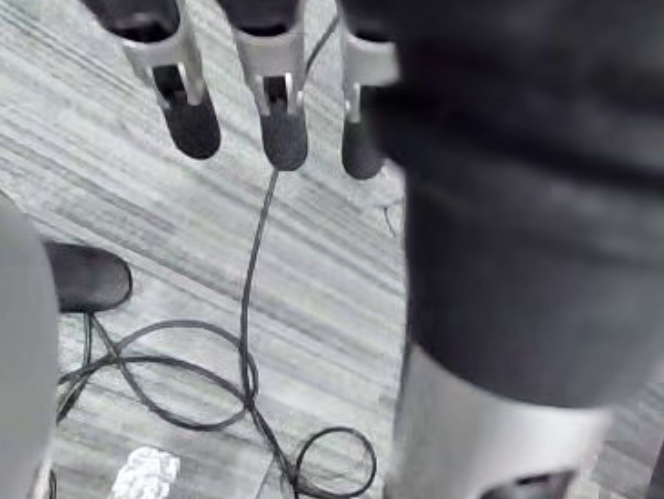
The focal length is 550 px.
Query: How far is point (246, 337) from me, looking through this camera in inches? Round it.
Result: About 24 inches.
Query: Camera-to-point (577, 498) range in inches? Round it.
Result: 32 inches, roughly.
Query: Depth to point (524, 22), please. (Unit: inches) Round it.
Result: 2 inches.
